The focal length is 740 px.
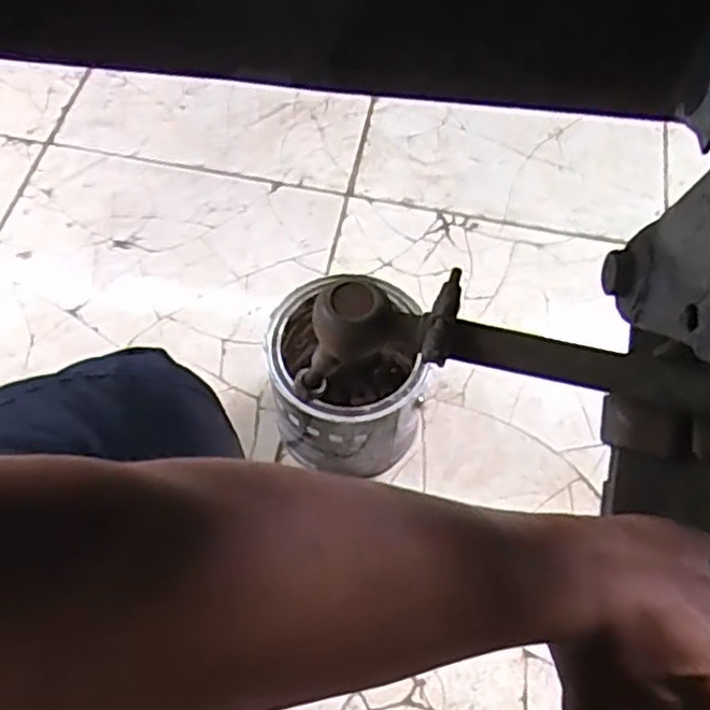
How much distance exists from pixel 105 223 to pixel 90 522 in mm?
777

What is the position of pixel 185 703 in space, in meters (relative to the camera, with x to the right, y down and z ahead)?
(-0.046, 0.095, 0.201)

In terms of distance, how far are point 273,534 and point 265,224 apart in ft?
2.507

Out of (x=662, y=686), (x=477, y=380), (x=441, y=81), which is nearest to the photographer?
(x=441, y=81)

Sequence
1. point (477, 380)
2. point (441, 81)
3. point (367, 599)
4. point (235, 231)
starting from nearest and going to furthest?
1. point (367, 599)
2. point (441, 81)
3. point (477, 380)
4. point (235, 231)

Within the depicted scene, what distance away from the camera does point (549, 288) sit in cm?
86.4

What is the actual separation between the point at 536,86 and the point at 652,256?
0.309 feet

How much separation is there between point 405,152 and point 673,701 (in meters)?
0.786

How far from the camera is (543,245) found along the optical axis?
0.894 meters

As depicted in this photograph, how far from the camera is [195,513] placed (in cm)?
19.0

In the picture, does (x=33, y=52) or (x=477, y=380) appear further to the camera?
(x=477, y=380)

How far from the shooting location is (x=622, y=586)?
33.3cm

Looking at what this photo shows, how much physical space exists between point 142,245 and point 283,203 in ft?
0.605

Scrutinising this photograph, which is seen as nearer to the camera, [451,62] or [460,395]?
[451,62]

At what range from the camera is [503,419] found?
2.639ft

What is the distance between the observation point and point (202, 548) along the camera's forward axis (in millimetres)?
186

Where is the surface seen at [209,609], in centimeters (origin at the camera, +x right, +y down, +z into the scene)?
(-3.6, 6.3, 18.2)

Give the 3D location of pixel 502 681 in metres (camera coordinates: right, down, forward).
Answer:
(0.133, 0.293, 0.667)

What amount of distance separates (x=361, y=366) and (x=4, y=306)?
16.50 inches

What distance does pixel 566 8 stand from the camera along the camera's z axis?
293mm

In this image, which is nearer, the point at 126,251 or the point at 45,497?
the point at 45,497

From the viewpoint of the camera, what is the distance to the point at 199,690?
0.199 metres

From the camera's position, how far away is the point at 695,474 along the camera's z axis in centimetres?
38.4
